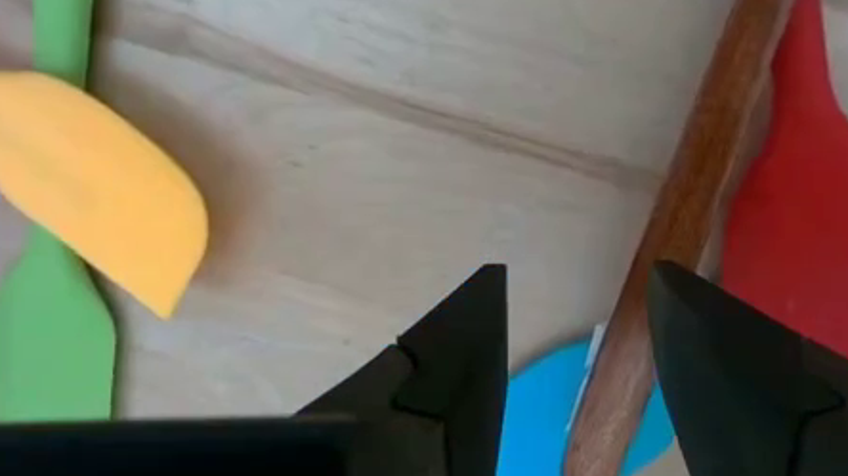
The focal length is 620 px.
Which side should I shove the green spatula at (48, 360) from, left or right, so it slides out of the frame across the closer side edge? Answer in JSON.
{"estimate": "right"}
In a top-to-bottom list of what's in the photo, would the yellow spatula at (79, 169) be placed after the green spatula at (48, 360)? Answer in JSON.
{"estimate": "no"}
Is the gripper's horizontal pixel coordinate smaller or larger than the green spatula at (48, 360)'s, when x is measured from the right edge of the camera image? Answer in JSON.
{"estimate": "smaller"}
